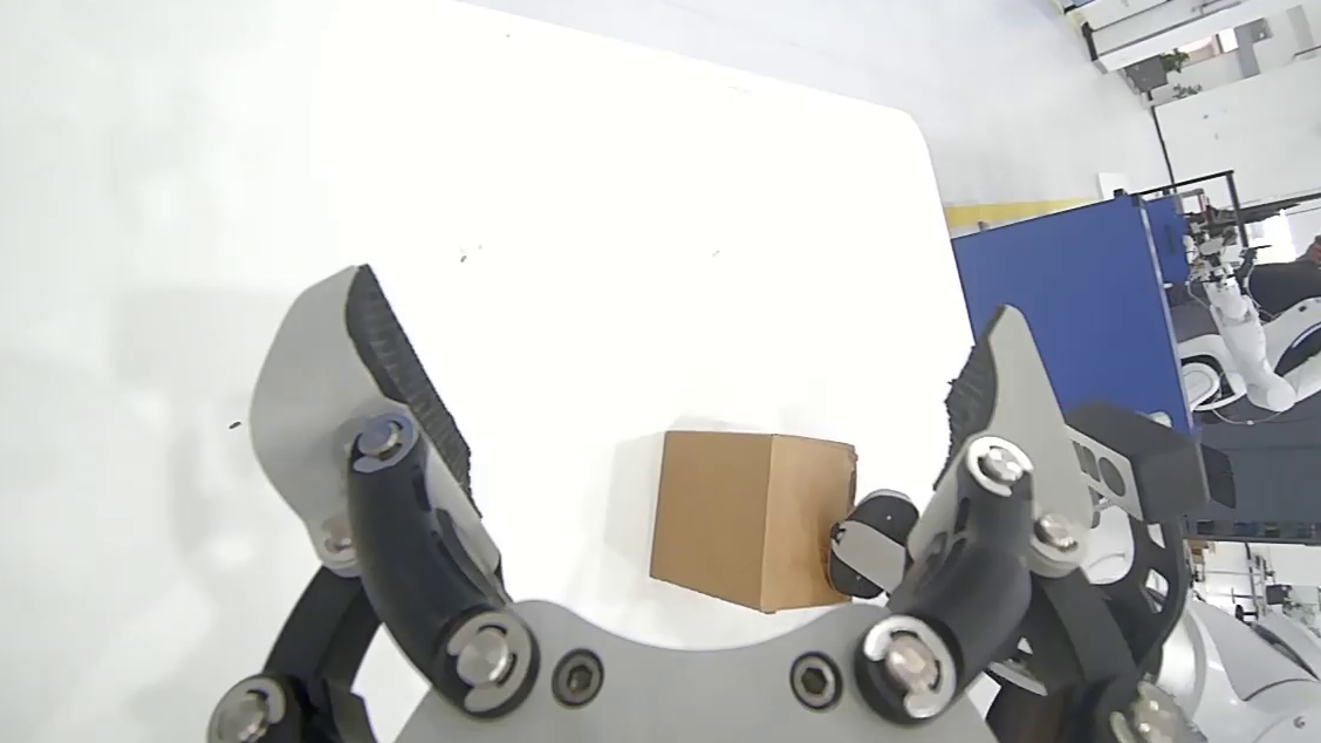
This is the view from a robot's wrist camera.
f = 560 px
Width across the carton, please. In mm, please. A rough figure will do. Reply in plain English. Around 94 millimetres across.
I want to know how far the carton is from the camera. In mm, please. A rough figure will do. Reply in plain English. About 275 millimetres from the camera.
